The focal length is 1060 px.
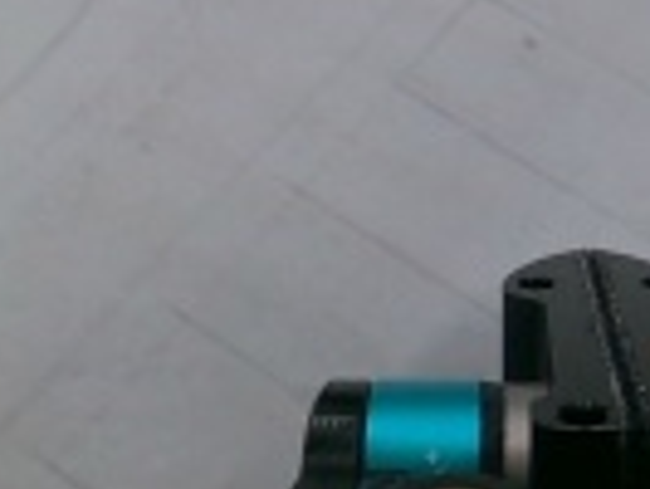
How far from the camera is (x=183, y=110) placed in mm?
127

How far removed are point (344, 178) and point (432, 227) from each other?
12 millimetres

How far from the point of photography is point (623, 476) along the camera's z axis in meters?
0.071

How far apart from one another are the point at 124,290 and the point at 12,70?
32 millimetres

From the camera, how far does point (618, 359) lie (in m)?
0.079

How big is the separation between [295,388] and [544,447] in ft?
0.137

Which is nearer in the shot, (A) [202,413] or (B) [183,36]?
(A) [202,413]

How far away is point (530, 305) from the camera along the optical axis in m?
0.089

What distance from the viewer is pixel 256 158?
0.124 metres

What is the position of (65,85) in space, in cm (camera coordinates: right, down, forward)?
(-2.9, -1.8, 12.9)

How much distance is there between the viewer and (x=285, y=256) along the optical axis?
0.118m

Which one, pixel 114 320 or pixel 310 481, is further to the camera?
pixel 114 320

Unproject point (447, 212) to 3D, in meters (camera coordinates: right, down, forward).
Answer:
(0.014, -0.004, 0.121)

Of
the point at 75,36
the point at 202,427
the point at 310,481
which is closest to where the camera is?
the point at 310,481

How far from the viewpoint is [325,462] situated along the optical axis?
7.8 cm

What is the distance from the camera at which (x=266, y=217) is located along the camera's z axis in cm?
12.0

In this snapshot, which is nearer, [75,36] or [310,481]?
[310,481]

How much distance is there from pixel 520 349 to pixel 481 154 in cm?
3.9

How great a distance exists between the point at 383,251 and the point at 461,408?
4.2 cm

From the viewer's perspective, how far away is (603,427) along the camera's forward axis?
0.071 metres

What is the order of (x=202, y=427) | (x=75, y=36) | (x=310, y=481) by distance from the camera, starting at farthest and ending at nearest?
(x=75, y=36) > (x=202, y=427) > (x=310, y=481)

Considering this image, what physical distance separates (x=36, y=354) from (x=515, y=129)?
2.33 inches

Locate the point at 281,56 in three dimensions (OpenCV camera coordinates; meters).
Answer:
(-0.005, -0.023, 0.132)
